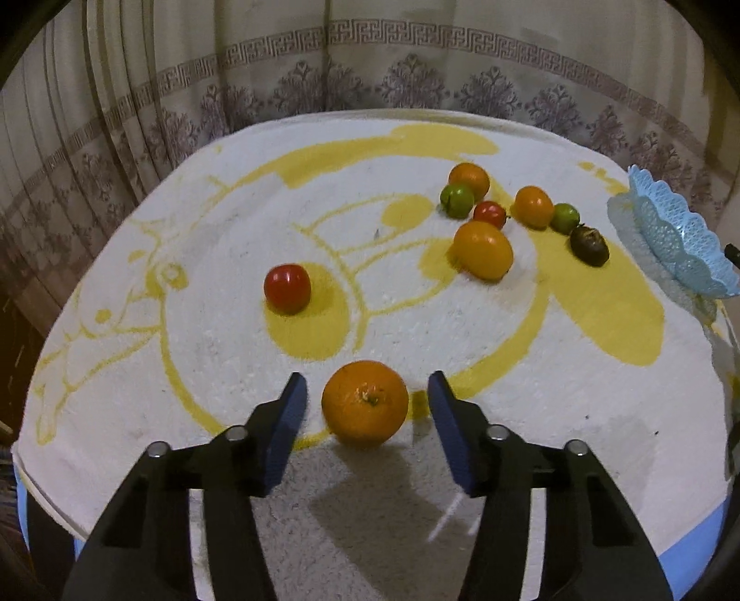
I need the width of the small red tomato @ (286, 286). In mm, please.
~28mm
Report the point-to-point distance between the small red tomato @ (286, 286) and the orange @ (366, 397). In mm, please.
~81mm
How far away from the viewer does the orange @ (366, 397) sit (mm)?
~111mm
